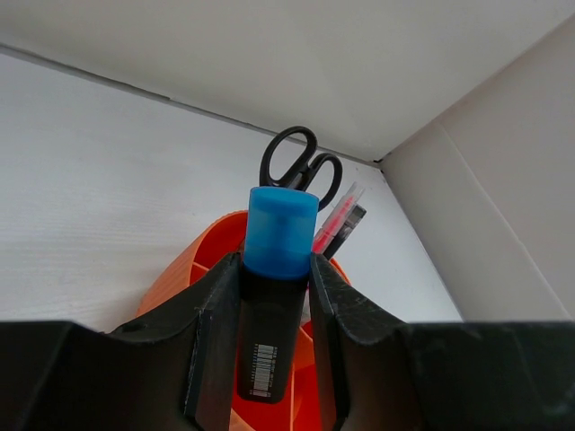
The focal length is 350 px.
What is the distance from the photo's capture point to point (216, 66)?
40.4 centimetres

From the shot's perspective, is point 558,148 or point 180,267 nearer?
point 180,267

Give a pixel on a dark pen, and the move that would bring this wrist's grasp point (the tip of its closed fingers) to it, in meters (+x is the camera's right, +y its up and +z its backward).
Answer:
(349, 226), offset (0.041, 0.013, -0.060)

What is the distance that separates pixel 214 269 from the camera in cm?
11.8

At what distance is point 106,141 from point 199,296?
26.4 centimetres

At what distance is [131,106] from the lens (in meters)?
0.34

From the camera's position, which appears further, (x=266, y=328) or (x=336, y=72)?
(x=336, y=72)

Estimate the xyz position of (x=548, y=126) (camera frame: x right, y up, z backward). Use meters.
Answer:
(0.462, 0.169, -0.621)

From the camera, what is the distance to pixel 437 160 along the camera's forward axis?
748 millimetres

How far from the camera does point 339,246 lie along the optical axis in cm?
21.3

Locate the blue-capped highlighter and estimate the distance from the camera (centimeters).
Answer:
[280, 233], 12.6 centimeters

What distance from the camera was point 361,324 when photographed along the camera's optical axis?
74 mm

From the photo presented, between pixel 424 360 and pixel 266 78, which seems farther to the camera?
pixel 266 78

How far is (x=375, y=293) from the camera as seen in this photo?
0.48 meters

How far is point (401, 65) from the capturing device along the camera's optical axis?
523 millimetres

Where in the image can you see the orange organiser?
(193, 260)

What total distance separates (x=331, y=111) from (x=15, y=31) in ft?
1.32

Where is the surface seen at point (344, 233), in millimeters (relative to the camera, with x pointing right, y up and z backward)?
(32, -7, -210)

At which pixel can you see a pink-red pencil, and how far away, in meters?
(334,215), 0.206 meters

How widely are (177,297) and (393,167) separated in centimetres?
78.2

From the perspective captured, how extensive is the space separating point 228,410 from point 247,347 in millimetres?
50
